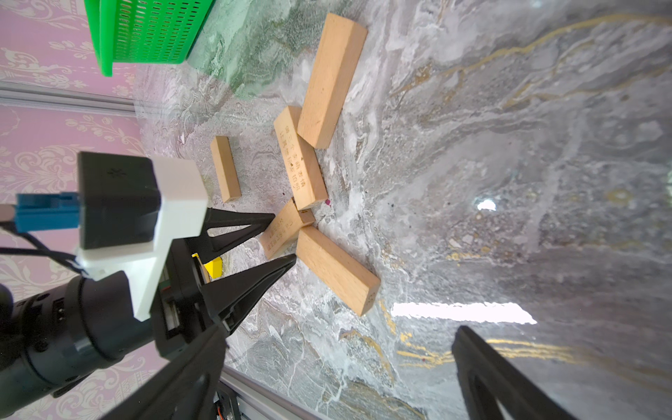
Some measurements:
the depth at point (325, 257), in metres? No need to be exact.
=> 0.18
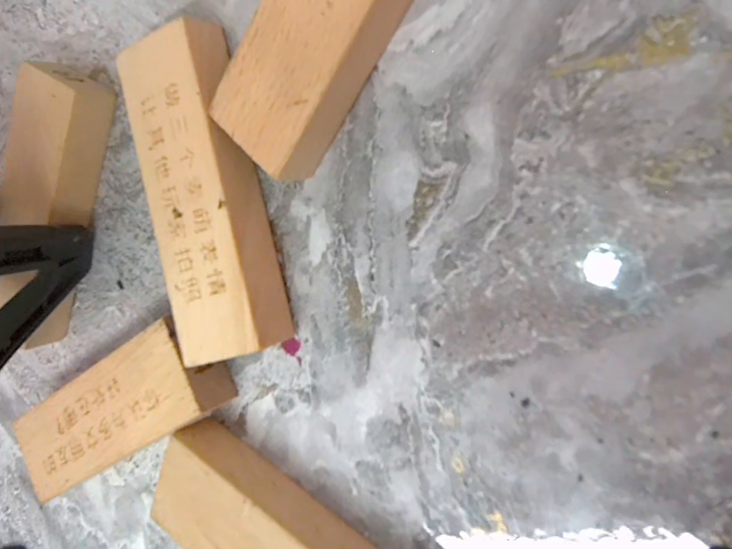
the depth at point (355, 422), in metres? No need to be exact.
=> 0.16
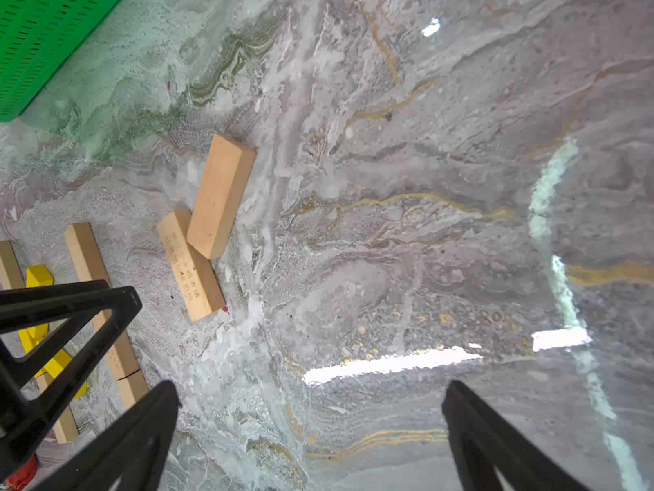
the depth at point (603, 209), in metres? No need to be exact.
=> 0.11
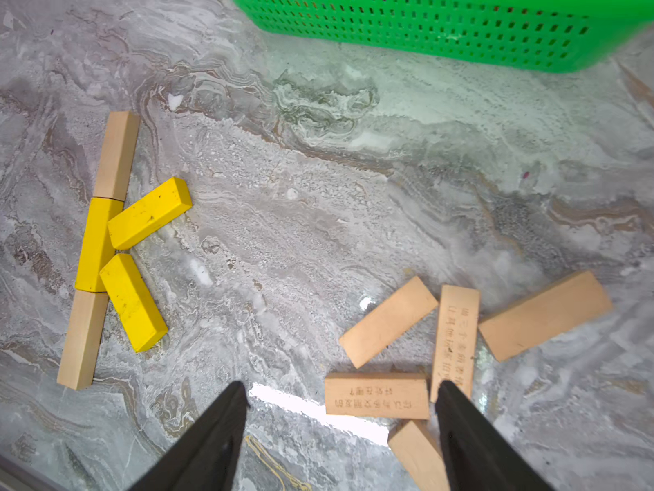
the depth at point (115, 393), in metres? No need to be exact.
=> 0.29
